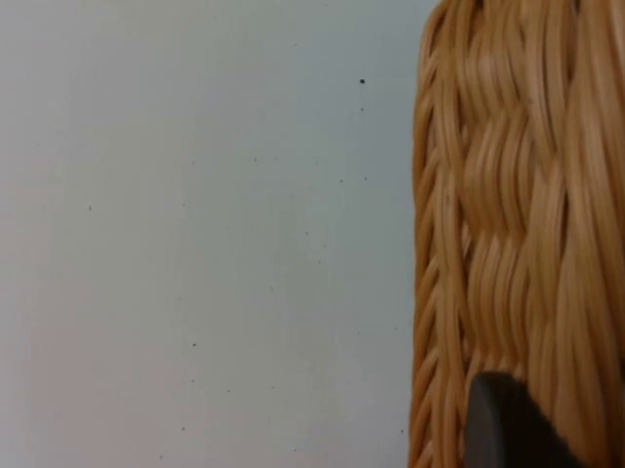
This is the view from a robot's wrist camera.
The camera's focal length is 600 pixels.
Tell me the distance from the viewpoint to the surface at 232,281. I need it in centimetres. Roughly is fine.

25

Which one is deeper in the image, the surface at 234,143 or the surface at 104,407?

surface at 234,143

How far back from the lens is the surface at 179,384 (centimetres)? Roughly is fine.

24

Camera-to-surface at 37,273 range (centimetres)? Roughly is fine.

22

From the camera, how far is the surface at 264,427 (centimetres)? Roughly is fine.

26

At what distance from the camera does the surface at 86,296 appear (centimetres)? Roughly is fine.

23

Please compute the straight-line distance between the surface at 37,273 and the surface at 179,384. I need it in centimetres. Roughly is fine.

7

